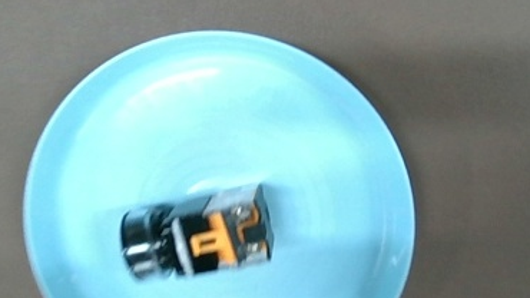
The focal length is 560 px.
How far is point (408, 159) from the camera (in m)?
0.27
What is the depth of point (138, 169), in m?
0.27
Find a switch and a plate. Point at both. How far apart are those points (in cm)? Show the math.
Switch: pixel (201, 238), depth ≈ 24.7 cm
Plate: pixel (287, 99), depth ≈ 25.8 cm
Gap in the image plane ≈ 7.5 cm
Depth gap = 25.8 - 24.7 = 1.1 cm
Distance = sqrt(gap in the image plane^2 + depth gap^2) = sqrt(7.5^2 + 1.1^2) = 7.6 cm
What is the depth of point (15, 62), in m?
0.26
